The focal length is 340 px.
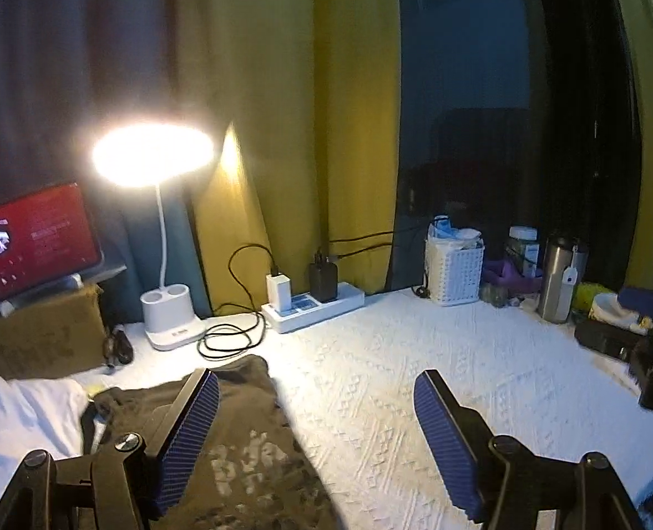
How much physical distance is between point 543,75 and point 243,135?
100.0 cm

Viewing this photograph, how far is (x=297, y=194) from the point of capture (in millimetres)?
578

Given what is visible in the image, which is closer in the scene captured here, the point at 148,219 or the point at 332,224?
the point at 148,219

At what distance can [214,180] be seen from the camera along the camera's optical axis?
0.506 meters

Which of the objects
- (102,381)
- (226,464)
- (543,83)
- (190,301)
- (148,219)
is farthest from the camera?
(543,83)

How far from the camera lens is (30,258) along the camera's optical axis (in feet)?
1.221

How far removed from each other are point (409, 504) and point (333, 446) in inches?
4.38

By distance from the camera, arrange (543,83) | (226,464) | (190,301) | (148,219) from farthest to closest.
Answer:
1. (543,83)
2. (190,301)
3. (148,219)
4. (226,464)

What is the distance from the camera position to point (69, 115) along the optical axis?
15.11 inches

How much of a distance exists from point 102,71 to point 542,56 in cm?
118.7

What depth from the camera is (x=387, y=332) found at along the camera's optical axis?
0.562 m

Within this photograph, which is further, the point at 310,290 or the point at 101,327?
the point at 310,290

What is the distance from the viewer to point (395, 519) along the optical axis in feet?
0.821

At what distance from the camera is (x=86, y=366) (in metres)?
0.420

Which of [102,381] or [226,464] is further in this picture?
[102,381]

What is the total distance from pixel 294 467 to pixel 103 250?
444 mm

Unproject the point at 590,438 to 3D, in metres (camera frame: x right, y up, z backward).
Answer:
(0.342, -0.214, -0.295)

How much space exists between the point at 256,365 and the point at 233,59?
434mm

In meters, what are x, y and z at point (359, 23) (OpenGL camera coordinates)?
(0.056, 0.391, -0.447)

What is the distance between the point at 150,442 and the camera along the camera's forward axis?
6.9 cm

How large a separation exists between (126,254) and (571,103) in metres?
1.242

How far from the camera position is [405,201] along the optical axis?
2.065 feet

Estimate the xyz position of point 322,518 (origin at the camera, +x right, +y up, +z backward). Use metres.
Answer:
(-0.002, -0.219, -0.236)
